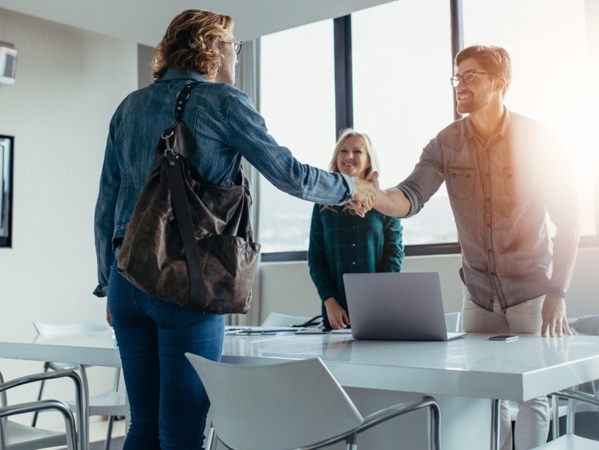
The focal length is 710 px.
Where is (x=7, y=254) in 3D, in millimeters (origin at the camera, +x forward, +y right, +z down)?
(4844, -1937, 194)

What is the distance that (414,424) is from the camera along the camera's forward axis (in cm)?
177

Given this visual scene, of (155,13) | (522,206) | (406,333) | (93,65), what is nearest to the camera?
(406,333)

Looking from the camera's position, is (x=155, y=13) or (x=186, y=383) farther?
(x=155, y=13)

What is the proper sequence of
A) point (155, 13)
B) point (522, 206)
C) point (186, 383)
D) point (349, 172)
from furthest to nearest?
point (155, 13) > point (349, 172) > point (522, 206) > point (186, 383)

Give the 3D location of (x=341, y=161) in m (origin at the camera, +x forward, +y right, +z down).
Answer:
(3.39, 0.20, -0.31)

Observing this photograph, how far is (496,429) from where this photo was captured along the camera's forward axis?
5.86 feet

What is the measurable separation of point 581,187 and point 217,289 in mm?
3092

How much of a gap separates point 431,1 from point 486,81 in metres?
2.53

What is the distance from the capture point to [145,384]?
1.73 meters

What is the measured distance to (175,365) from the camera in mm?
1633

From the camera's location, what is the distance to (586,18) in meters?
3.99

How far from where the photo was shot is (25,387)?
4838mm

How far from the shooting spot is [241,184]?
1753 mm

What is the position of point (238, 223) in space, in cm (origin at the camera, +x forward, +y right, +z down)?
(169, -14, 0)

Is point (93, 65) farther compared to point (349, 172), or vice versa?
point (93, 65)

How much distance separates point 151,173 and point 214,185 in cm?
14

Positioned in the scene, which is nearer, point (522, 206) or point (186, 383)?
point (186, 383)

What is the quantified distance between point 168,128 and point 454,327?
1.78 meters

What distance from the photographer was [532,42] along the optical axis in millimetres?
4271

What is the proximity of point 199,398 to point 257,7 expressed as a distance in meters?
3.33

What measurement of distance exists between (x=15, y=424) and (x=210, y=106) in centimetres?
182

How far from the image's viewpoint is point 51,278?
201 inches
